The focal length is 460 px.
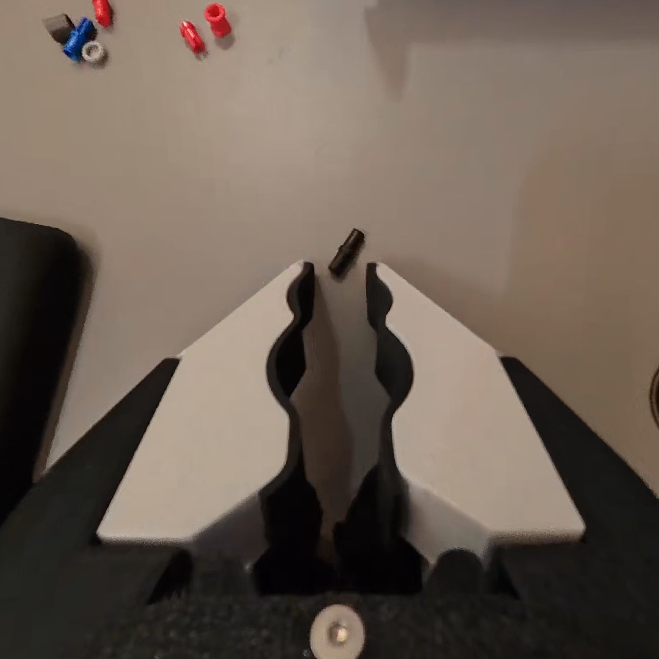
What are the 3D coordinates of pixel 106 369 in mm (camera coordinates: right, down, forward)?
(-73, 13, 156)

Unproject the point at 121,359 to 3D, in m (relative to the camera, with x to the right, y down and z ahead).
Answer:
(-0.068, 0.010, 0.156)

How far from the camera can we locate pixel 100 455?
0.08 metres

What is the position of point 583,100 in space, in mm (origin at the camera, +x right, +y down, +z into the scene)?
(88, -80, 156)

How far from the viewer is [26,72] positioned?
172 mm

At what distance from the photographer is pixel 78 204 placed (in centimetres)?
16.4

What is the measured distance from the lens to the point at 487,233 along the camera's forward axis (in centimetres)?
15.3

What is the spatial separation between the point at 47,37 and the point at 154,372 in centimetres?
15.9

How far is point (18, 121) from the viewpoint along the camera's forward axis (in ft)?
0.56

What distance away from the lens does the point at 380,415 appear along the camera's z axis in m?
0.15

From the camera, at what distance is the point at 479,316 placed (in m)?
0.15

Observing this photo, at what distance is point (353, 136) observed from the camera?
0.16 metres

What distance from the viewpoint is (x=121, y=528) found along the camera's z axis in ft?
0.22
